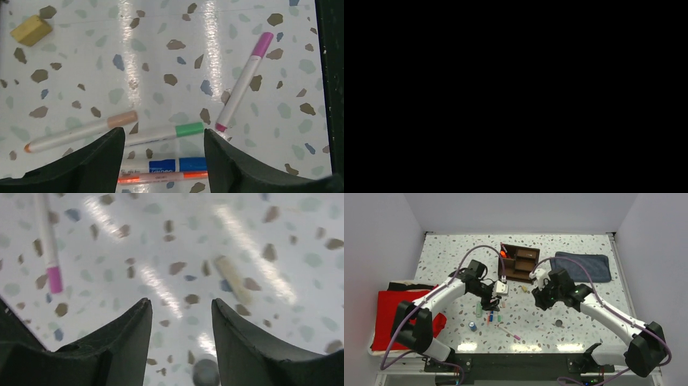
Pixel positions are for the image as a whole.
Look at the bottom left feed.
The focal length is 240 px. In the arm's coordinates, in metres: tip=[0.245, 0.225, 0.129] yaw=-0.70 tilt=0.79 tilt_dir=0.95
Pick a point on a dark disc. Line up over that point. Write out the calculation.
Dark disc: at (206, 375)
Spot straight below the gripper: (190, 279)
Gap right in the image ≈ 0.020 m
Gap up in the image ≈ -0.112 m
Image right, in the arm's axes = (cos(yaw), sin(yaw)) = (cos(-0.70), sin(-0.70)) = (0.765, -0.644)
Image up, in the arm's axes = (-sin(yaw), cos(yaw)) = (0.644, 0.765)
Move = gap right × image right + gap up × image up = 0.020 × (0.765, -0.644) + (-0.112) × (0.644, 0.765) = (-0.057, -0.099) m
Target = tip + move = (0.245, 0.225) + (-0.057, -0.099) = (0.188, 0.126) m
Distance to move = √((-0.057)² + (-0.099)²) = 0.114 m
Already lined up (within 0.02 m)? 0.114 ≥ 0.02, so no
